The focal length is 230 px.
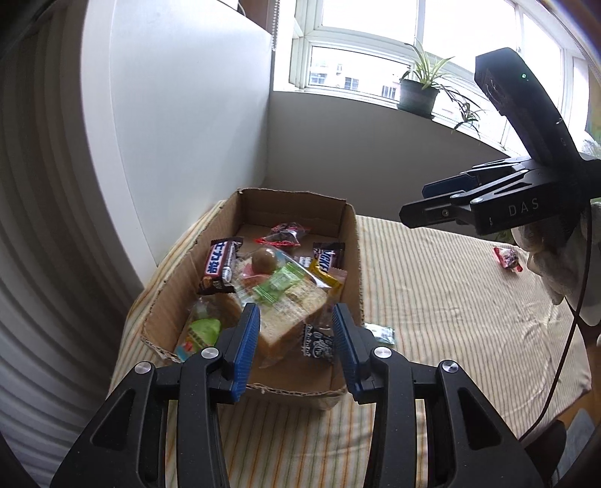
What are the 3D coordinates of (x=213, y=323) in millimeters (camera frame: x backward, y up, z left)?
(-197, -69, 77)

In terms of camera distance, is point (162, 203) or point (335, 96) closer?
point (162, 203)

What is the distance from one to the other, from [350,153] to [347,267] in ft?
1.922

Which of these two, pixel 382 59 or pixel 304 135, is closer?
pixel 304 135

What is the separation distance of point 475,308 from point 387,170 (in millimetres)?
599

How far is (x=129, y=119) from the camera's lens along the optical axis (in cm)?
15.5

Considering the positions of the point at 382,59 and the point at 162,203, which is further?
the point at 382,59

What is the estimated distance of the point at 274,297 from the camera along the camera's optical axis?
0.656 ft

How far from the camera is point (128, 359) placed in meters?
0.173

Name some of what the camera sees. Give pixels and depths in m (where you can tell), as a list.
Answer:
- red packet [507, 259]
- cardboard box [351, 240]
- green jelly cup [201, 330]: 0.185 m
- bread pack [289, 315]: 0.190 m
- green wrapped candy [381, 333]: 0.221 m
- potted plant [419, 92]: 0.542 m

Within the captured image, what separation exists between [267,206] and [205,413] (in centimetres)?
30.9

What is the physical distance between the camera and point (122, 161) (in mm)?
164

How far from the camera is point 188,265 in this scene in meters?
0.214

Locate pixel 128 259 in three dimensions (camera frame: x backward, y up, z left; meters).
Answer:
(-0.191, -0.010, 0.172)

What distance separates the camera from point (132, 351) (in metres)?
0.180

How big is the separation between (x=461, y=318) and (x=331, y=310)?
19.3cm

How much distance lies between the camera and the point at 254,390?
0.125 m

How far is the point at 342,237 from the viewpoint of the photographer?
31.7cm
